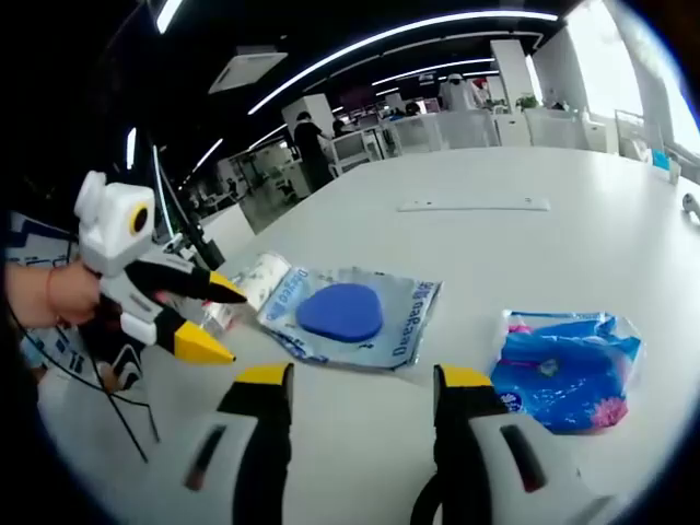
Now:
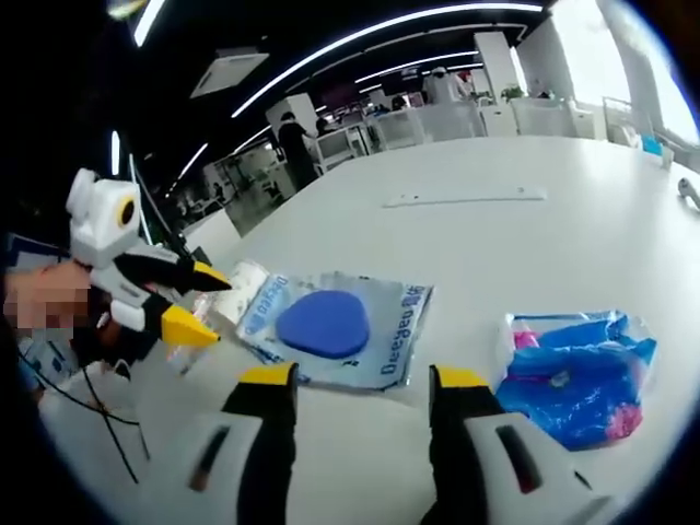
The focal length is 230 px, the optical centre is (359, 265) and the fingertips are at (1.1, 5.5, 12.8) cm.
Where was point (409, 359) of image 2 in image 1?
[419, 342]
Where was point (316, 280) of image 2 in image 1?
[335, 274]
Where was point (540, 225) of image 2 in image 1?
[544, 234]
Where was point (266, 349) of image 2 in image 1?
[286, 334]
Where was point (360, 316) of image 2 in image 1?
[375, 307]
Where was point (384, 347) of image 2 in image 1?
[396, 332]
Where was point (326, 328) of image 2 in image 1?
[343, 316]
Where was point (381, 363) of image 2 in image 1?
[392, 346]
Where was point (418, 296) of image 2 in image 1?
[427, 291]
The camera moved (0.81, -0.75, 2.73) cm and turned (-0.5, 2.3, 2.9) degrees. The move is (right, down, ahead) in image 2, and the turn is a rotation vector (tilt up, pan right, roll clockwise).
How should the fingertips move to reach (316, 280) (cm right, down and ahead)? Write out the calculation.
Same point in image 1: (335, 274)
Lens distortion: small
With the camera's turn undone = (335, 274) rotated by (0.5, -2.3, -2.9) degrees = (326, 273)
Parallax in x = 326 - 316 = 10 px
Pixels from centre = 326 - 359 = -33 px
Depth = (focal length × move right - pixels from centre × move ahead) / parallax = (230 × 0.81 - (-33) × 2.73) / 10 = (186.3 - (-90.09)) / 10 = 276.39 / 10 = 27.6 cm
Right of the camera = (x - centre x) × depth / focal length = (316 - 359) × 27.6 / 230 = -5.2 cm
Down from the camera = (y - centre y) × depth / focal length = (280 - 265) × 27.6 / 230 = 1.8 cm
From the fingertips = (right, down, depth) - fingertips = (-5.2, 1.8, 27.6) - (1.1, 5.5, 12.8) = (-6.3, -3.7, 14.8) cm
Would closing now pinch that exact spot? no
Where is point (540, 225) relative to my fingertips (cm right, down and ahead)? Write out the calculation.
Same point in image 1: (544, 234)
Lens distortion: too large to triangulate
Depth by eye ≈ 22.7 cm
Right of the camera ≈ 23.7 cm
Down from the camera ≈ -5.2 cm
From the fingertips = (right, down, depth) - fingertips = (23.7, -5.2, 22.7) - (1.1, 5.5, 12.8) = (22.6, -10.7, 9.9) cm
Would closing now pinch that exact spot? no
